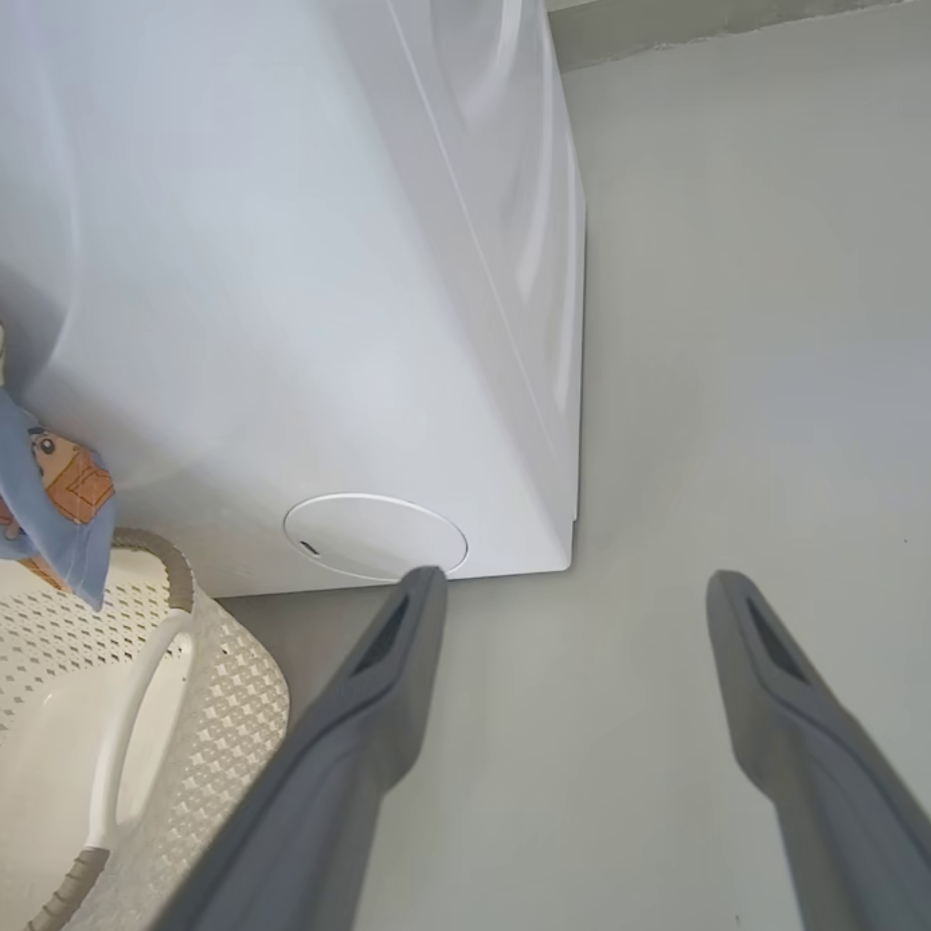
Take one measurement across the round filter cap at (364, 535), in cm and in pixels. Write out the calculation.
True span ≈ 10.6 cm
Endpoints: (283, 522), (466, 552)
Span in pixels = √((466 − 283)² + (552 − 522)²) = 185 px
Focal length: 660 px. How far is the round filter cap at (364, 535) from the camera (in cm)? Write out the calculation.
Depth = focal length × true span ÷ span in pixels = 660 × 10.6 ÷ 185 = 37.8 cm
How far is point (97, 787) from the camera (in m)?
0.268
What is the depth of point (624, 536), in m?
0.445
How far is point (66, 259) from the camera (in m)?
0.232
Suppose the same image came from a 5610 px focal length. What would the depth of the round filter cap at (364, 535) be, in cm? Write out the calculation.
Depth = focal length × true span ÷ span in pixels = 5610 × 10.6 ÷ 185 = 321.4 cm
